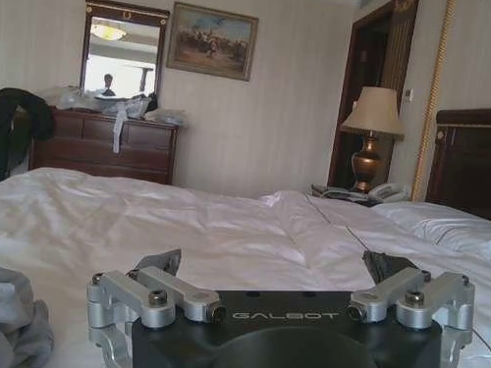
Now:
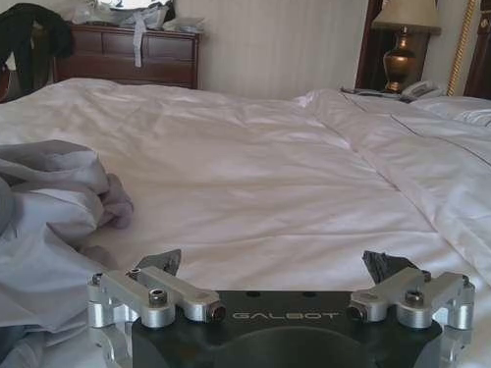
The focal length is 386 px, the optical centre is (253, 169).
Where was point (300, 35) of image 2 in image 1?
[276, 131]
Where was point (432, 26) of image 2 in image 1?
[395, 133]
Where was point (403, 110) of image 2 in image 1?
[363, 218]
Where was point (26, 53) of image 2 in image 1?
[3, 135]
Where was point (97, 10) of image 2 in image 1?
[82, 98]
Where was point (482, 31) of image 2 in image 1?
[439, 142]
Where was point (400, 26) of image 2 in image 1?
[366, 131]
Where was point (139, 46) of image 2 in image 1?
[119, 133]
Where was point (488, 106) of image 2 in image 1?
[447, 215]
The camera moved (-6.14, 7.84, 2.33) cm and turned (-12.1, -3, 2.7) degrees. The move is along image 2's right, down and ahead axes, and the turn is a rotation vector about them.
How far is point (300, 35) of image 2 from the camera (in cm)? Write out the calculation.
In image 1: (276, 131)
Lens distortion: small
Corrected for the turn = (276, 131) rotated by (12.1, 3, -2.7) degrees = (294, 44)
Shift in y = 44 - 35 = 9 px, too small to triangulate
Depth by eye ~ 371.9 cm
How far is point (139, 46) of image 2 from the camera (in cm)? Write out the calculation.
In image 1: (119, 133)
Lens distortion: small
Corrected for the turn = (119, 133) rotated by (12.1, 3, -2.7) degrees = (133, 55)
Shift in y = 55 - 46 = 9 px, too small to triangulate
Depth by eye ~ 306.9 cm
